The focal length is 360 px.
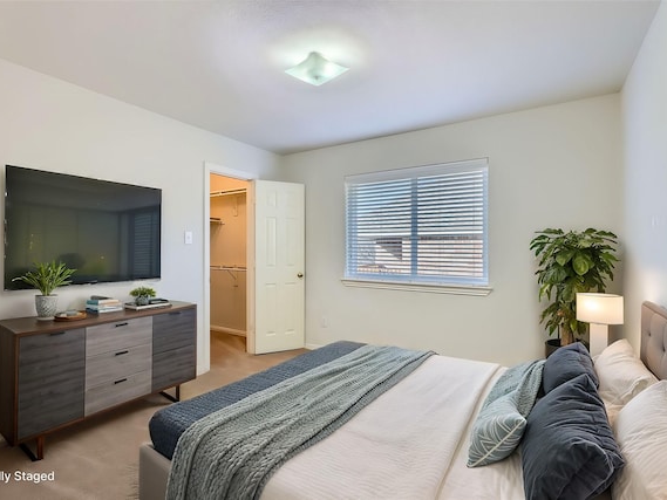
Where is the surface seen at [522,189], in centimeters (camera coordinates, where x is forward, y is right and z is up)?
(346, 177, 57)

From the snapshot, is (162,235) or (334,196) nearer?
(162,235)

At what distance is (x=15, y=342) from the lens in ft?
6.72

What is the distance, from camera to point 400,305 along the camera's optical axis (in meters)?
4.08

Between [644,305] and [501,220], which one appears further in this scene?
[501,220]

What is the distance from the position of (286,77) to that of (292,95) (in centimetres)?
30

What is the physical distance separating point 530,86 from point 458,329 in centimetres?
228

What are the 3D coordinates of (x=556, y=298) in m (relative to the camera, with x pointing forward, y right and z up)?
(3.10, 1.87, -0.40)

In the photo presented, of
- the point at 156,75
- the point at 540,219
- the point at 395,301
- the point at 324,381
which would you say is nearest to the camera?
the point at 324,381

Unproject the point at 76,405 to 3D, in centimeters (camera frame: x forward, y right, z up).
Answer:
(232, -168, -102)

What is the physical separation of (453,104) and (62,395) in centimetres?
371

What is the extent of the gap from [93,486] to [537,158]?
410 cm

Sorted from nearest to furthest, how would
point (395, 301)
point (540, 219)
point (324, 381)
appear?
point (324, 381) < point (540, 219) < point (395, 301)

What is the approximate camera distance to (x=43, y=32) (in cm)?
210

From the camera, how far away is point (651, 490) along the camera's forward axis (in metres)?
0.93

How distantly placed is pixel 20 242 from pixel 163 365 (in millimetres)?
1343

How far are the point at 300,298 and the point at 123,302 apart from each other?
2175 mm

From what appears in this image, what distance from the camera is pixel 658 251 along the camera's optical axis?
2.09 metres

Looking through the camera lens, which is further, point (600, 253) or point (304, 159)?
point (304, 159)

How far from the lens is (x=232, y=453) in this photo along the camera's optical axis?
128cm

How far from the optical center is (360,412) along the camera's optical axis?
167 cm

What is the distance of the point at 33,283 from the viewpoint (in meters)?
2.42

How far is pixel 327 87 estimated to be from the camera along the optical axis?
2.90 meters
